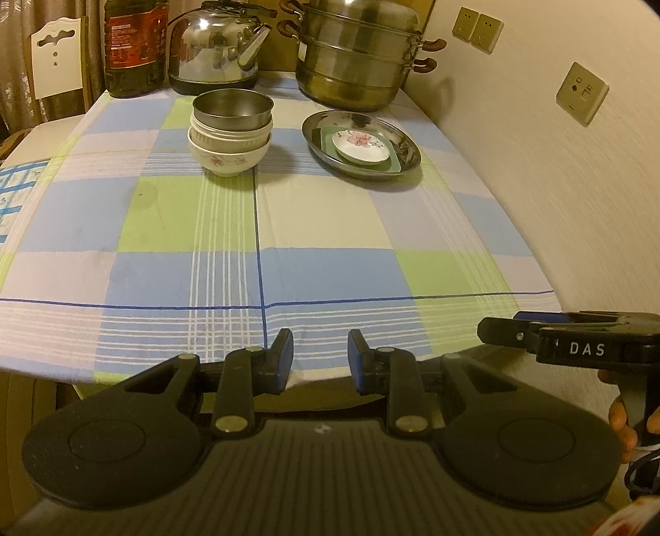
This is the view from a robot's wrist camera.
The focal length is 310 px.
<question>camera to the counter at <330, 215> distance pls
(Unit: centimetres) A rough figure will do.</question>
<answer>approximately 42 centimetres</answer>
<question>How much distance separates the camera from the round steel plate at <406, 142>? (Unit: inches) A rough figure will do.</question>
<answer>approximately 21 inches</answer>
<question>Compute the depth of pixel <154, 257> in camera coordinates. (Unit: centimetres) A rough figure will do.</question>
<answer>approximately 32 centimetres</answer>
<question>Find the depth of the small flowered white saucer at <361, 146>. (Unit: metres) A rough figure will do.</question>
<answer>approximately 0.54 metres</answer>
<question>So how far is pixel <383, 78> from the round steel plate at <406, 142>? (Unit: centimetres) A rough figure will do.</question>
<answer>approximately 19 centimetres</answer>
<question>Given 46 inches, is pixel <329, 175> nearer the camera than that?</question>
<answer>yes</answer>
